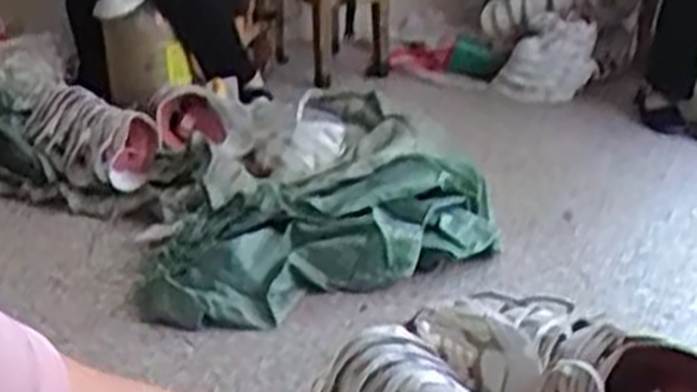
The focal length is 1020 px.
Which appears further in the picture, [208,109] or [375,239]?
[208,109]

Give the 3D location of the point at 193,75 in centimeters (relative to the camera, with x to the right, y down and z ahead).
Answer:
(-37.5, -29.1, 249.6)

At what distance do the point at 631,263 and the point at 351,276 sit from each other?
503 millimetres

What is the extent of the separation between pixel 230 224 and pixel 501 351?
0.85 m

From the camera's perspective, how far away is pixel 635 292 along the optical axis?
5.843 ft

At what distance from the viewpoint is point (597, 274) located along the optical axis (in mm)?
1834

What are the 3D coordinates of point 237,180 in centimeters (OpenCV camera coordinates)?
(-22.1, -3.1, 205.1)

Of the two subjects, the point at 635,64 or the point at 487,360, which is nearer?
the point at 487,360

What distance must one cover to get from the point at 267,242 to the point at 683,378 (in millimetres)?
927

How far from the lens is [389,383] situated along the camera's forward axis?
1049 mm

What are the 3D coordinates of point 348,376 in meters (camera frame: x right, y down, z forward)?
(0.000, 0.192, 1.086)

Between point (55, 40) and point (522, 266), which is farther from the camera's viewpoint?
point (55, 40)

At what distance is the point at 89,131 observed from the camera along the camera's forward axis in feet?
7.19

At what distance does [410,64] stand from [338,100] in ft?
1.48

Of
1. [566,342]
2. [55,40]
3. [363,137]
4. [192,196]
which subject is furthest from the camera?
[55,40]

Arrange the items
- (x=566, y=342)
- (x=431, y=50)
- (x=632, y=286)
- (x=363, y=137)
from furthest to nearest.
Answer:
(x=431, y=50), (x=363, y=137), (x=632, y=286), (x=566, y=342)

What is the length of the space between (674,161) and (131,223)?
1146 mm

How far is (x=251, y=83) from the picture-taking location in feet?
8.72

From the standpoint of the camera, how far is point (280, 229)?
5.934ft

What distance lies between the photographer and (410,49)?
2.90 m

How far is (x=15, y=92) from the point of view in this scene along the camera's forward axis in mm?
2383

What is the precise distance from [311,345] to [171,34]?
101.3 centimetres

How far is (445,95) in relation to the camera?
270.4 centimetres
